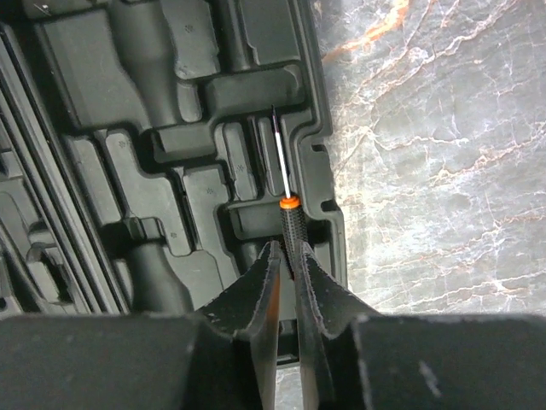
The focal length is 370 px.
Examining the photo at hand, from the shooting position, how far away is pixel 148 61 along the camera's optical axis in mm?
189

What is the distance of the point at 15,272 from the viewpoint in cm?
25.1

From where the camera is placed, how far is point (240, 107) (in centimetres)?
19.9

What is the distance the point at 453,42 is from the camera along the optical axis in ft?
0.61

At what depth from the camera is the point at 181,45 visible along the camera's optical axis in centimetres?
17.6

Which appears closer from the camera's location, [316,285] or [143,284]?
[316,285]

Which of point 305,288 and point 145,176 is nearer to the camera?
point 305,288

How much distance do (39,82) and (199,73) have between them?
0.08m

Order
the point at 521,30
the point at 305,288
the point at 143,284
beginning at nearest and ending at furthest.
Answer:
the point at 305,288
the point at 521,30
the point at 143,284

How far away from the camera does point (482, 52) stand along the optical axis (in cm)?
18.8

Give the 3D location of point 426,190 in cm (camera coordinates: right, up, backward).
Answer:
(9.4, 0.9, -22.0)

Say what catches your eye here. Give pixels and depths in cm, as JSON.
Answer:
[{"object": "slim screwdriver", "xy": [291, 219], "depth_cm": 20.1}]

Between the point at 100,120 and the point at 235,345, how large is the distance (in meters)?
0.19

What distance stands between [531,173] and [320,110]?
138 millimetres

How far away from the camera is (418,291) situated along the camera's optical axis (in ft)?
0.82

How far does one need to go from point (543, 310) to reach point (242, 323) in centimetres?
26.9

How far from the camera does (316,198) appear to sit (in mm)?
192

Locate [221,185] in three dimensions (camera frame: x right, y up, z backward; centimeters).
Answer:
(-2.8, 1.0, -20.2)
